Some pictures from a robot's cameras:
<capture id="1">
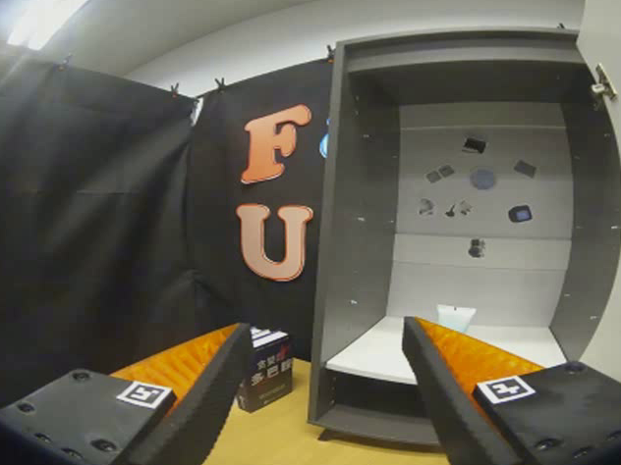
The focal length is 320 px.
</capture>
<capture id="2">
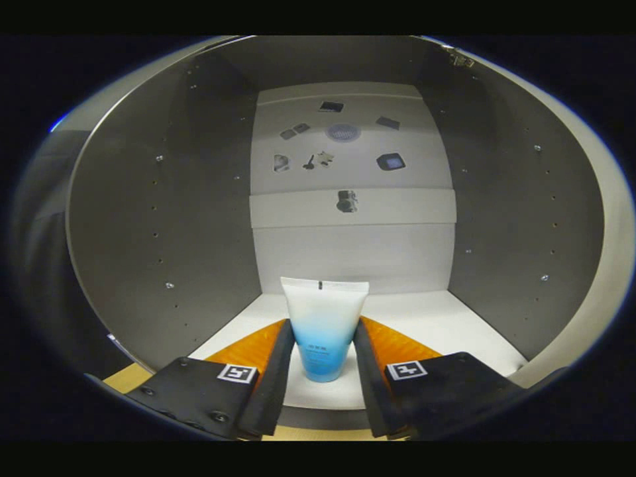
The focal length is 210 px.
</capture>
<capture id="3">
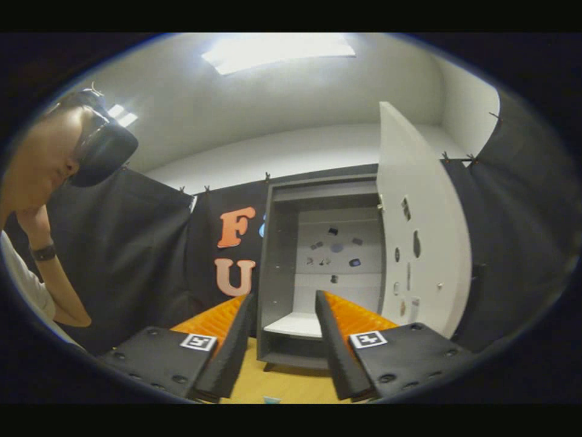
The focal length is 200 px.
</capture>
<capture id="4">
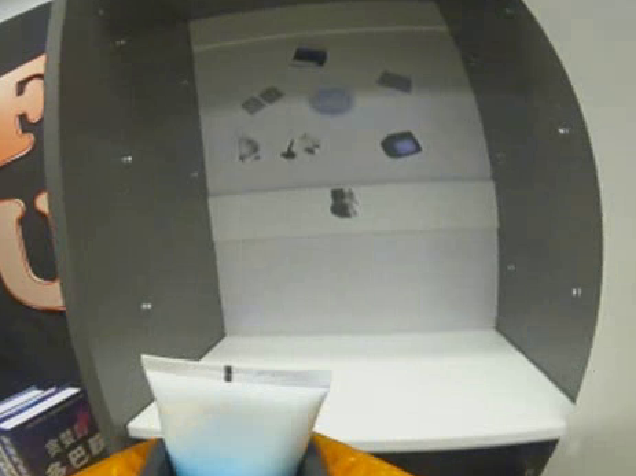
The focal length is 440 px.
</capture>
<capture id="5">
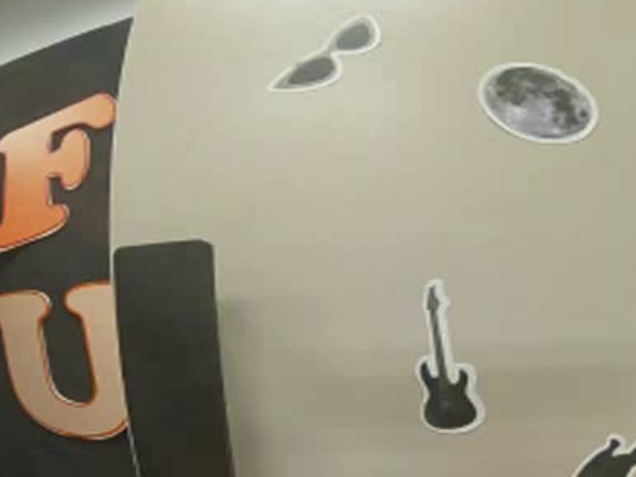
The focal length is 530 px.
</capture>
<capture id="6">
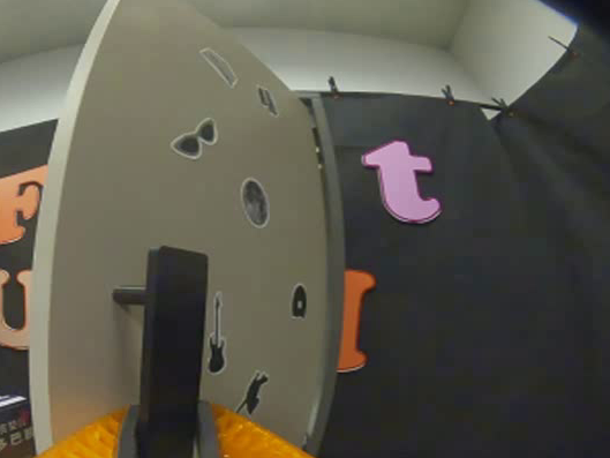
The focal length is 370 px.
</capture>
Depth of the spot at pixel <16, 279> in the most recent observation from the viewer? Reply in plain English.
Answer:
The camera sees the spot at pixel <16, 279> in the most recent observation at a depth of 86.8 centimetres.
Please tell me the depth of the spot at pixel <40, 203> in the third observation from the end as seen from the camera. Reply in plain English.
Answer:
The camera is separated from the spot at pixel <40, 203> in the third observation from the end by 80.5 centimetres.
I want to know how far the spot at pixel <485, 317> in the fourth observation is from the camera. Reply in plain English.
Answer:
The camera is separated from the spot at pixel <485, 317> in the fourth observation by 66.8 centimetres.
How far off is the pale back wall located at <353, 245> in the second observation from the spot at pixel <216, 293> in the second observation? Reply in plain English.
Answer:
The Euclidean distance from the spot at pixel <216, 293> in the second observation to the pale back wall located at <353, 245> in the second observation measures 28.1 centimetres.
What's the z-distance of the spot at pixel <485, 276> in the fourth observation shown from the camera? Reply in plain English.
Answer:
Along the camera's viewing axis, the spot at pixel <485, 276> in the fourth observation shown is 66.5 centimetres out.
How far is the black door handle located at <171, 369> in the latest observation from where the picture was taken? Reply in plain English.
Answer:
The black door handle located at <171, 369> in the latest observation is at a depth of 12.1 centimetres.
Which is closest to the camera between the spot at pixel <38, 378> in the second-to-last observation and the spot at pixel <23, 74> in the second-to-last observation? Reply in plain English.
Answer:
Of the spot at pixel <38, 378> in the second-to-last observation and the spot at pixel <23, 74> in the second-to-last observation, the shallower in depth is the spot at pixel <38, 378> in the second-to-last observation.
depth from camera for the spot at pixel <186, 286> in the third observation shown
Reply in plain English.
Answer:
Along the camera's viewing axis, the spot at pixel <186, 286> in the third observation shown is 120.6 centimetres out.
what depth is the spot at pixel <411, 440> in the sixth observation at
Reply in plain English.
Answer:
Looking through the camera, the spot at pixel <411, 440> in the sixth observation is about 82.0 centimetres away.
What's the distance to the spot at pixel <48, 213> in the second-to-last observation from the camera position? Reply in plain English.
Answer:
The estimated depth of the spot at pixel <48, 213> in the second-to-last observation from the camera is 90.7 centimetres.
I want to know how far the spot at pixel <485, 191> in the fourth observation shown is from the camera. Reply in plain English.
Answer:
Along the camera's viewing axis, the spot at pixel <485, 191> in the fourth observation shown is 65.8 centimetres out.
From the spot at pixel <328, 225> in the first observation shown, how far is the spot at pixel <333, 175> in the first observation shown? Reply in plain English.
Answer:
The straight-line distance between the spot at pixel <328, 225> in the first observation shown and the spot at pixel <333, 175> in the first observation shown is 8.3 centimetres.
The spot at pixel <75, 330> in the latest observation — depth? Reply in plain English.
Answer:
The spot at pixel <75, 330> in the latest observation lies at roughly 11.3 centimetres from the camera.
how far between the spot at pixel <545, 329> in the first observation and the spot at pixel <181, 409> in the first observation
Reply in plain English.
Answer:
The straight-line distance between the spot at pixel <545, 329> in the first observation and the spot at pixel <181, 409> in the first observation is 79.1 centimetres.
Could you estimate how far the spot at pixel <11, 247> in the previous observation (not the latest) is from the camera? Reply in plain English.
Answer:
Relative to the camera, the spot at pixel <11, 247> in the previous observation (not the latest) sits at a depth of 90.4 centimetres.
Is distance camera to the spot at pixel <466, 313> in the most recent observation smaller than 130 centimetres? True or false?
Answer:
true
